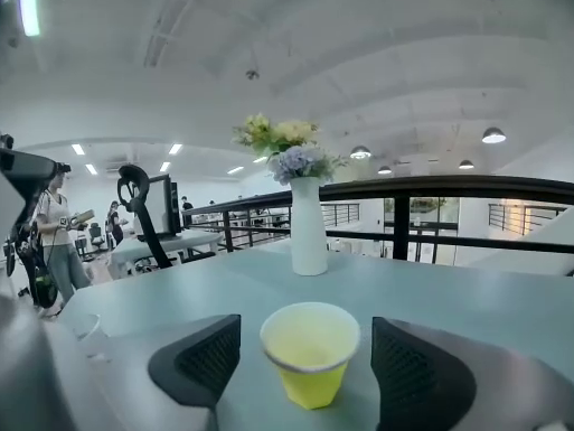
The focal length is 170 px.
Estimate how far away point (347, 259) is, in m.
0.53
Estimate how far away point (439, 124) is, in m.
3.51
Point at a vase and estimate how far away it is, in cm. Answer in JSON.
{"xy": [309, 255], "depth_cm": 41.7}
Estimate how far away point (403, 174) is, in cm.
534.0
